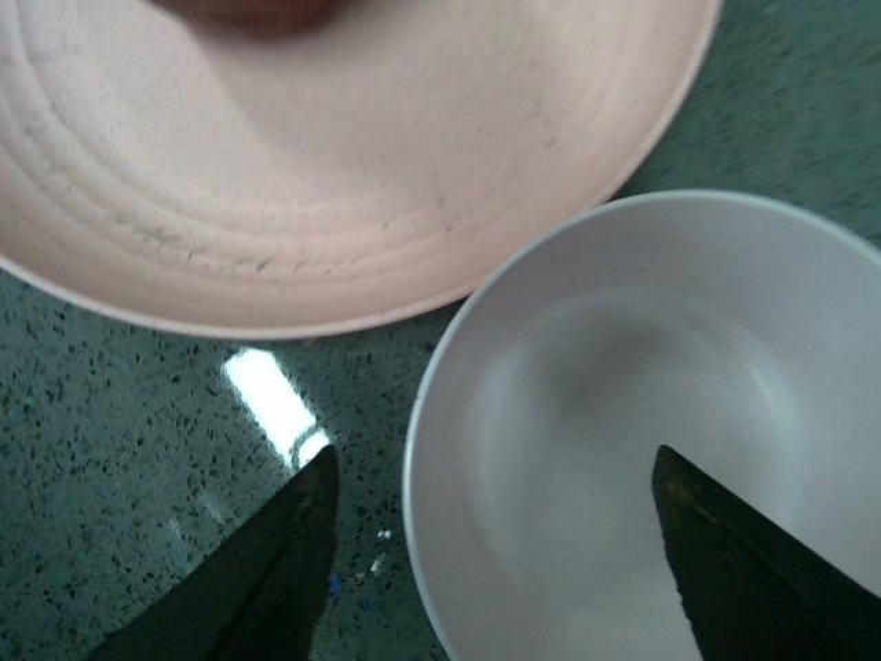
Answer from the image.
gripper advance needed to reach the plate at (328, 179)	0.082 m
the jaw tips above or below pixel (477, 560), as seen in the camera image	above
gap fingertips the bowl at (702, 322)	0.089 m
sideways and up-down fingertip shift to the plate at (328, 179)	0.040 m to the left; 0.030 m up
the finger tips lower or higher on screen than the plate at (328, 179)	lower
